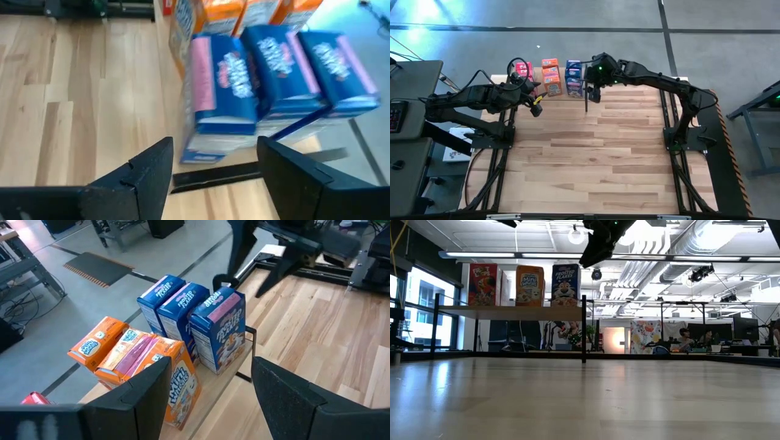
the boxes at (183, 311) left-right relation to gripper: left
